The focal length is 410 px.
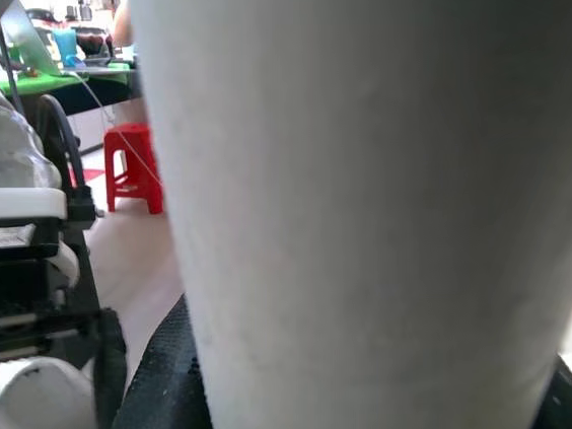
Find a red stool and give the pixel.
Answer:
(136, 166)

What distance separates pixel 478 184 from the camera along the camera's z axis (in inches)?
1.69

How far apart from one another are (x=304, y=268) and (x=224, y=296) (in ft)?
0.04

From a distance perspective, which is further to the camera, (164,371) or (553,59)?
(164,371)

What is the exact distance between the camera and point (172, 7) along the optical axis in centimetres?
4.3

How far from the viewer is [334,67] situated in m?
0.04

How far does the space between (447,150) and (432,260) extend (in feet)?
0.04

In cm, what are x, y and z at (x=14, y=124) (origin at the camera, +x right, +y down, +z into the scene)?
(-18.7, -6.2, 28.4)

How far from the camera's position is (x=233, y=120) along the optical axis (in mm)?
45

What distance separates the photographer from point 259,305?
5.3 centimetres

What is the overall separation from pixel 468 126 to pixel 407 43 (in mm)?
10

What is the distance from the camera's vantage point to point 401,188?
1.71 inches

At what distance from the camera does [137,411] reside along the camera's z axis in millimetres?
60

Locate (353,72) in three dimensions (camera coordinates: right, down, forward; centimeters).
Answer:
(0.7, -1.4, 4.0)

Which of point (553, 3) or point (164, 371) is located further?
point (164, 371)

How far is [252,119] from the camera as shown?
1.73 inches

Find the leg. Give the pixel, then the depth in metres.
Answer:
(374,192), 0.044 metres

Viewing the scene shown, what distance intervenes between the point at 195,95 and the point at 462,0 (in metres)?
0.03
